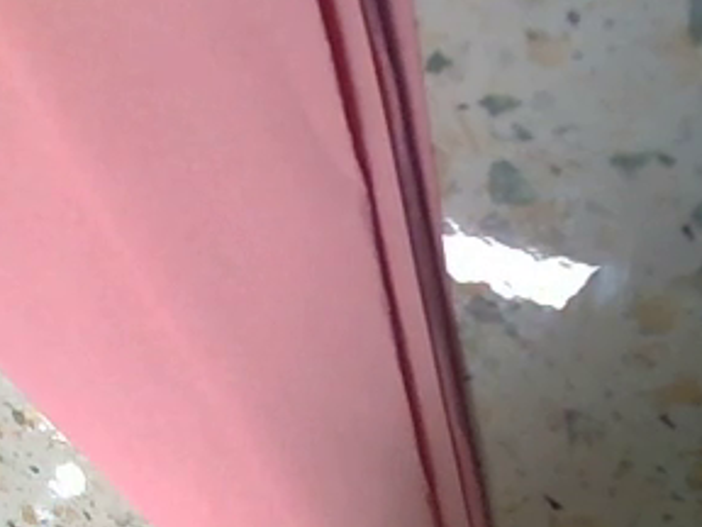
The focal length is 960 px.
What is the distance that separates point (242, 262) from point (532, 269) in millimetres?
24

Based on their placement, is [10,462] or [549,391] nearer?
[549,391]

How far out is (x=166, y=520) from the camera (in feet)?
0.32

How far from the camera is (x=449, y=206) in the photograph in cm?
6.5

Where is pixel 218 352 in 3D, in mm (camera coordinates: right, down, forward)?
(-11, 8, 82)

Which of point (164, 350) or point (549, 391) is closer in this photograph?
point (549, 391)

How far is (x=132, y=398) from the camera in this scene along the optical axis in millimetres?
93

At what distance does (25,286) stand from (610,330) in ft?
0.20

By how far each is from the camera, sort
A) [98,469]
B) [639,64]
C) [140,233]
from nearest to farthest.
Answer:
[639,64]
[140,233]
[98,469]

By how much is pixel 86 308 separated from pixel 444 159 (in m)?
0.04

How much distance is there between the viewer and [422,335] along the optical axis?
0.07 meters

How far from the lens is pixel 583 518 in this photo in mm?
68

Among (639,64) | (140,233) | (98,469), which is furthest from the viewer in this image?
(98,469)

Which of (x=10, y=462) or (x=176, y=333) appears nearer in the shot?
(x=176, y=333)

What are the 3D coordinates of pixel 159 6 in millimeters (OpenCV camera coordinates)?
(-13, -18, 71)

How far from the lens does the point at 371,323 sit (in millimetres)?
71

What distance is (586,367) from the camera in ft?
0.21

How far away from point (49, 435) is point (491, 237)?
0.06 metres

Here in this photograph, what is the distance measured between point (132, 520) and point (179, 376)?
25 millimetres

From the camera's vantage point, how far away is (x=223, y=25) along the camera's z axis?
68 millimetres

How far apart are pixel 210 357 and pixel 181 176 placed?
16mm

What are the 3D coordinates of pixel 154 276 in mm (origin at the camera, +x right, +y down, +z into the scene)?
(-17, 1, 83)

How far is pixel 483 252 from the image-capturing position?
0.06 meters
